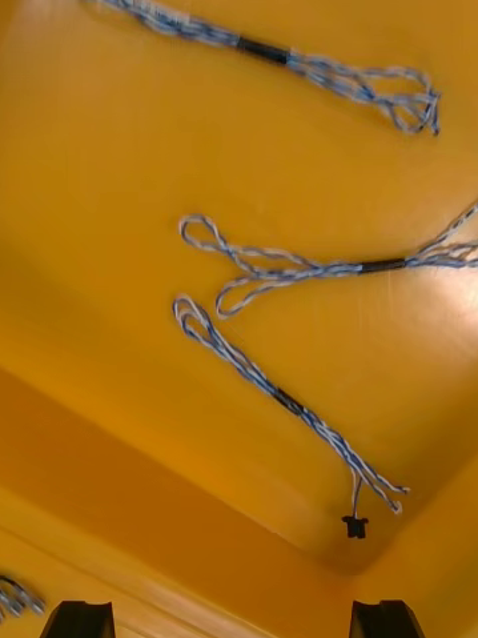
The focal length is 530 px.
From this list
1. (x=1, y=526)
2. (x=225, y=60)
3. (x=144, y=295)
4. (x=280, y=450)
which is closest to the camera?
(x=1, y=526)

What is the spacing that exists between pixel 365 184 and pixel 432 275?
0.166ft

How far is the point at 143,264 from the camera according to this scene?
0.227 metres

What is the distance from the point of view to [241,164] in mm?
219

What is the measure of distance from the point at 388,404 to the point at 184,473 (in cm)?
10.5

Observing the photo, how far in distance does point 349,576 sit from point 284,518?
53 mm

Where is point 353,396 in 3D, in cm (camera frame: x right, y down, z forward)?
(5.5, 3.7, 24.9)

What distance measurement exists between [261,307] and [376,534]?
0.140 m

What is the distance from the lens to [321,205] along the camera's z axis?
0.226 meters

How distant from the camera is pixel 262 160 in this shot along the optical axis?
8.63 inches

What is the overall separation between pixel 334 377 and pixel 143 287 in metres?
0.097

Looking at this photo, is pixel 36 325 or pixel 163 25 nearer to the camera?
pixel 163 25

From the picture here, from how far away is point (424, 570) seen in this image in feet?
0.819

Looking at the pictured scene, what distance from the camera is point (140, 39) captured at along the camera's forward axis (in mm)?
205

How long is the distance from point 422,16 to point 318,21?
1.58 inches

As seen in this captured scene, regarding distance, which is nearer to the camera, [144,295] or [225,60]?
[225,60]

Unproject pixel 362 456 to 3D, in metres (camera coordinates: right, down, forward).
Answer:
(0.062, 0.069, 0.258)

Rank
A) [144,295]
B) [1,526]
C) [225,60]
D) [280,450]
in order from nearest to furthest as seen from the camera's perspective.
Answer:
[1,526], [225,60], [144,295], [280,450]

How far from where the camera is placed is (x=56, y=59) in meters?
0.204

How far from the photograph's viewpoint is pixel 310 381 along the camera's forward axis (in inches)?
9.67

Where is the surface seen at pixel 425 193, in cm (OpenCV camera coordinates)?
(7.9, -5.3, 22.7)

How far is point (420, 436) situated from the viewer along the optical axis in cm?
25.7

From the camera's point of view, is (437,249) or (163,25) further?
(437,249)
